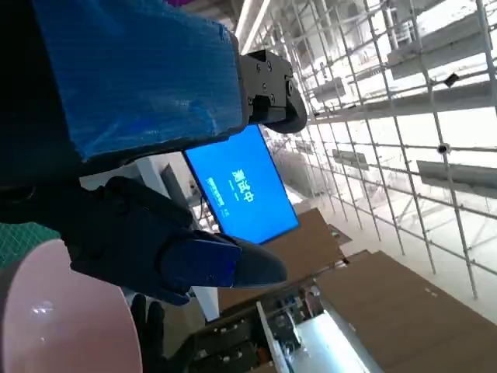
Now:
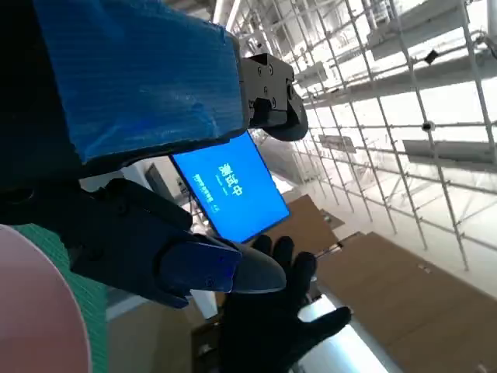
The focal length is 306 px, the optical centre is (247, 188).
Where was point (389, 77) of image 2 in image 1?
[407, 97]
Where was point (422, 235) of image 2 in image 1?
[430, 258]
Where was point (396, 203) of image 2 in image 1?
[406, 223]
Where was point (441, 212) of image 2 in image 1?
[452, 236]
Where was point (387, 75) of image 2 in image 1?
[405, 95]
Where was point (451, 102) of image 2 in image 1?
[469, 126]
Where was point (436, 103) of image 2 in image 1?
[454, 126]
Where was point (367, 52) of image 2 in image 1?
[387, 71]
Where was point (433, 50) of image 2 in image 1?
[454, 74]
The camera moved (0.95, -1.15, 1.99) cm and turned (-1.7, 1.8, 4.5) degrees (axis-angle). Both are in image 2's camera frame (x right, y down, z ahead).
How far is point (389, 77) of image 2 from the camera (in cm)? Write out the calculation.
Same point in image 1: (407, 97)
Lens distortion: small
Without the rotation = (407, 97) rotated by (1.7, -1.8, -4.5) degrees = (389, 77)
Shift in x = 389 - 389 = 0 px, too small to triangulate
Depth by eye ≈ 319.6 cm
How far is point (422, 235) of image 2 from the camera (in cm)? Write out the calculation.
Same point in image 1: (430, 258)
Lens distortion: small
Without the rotation = (430, 258) rotated by (1.7, -1.8, -4.5) degrees = (421, 234)
Shift in x = 421 - 422 = -1 px, too small to triangulate
Depth by eye ≈ 354.4 cm
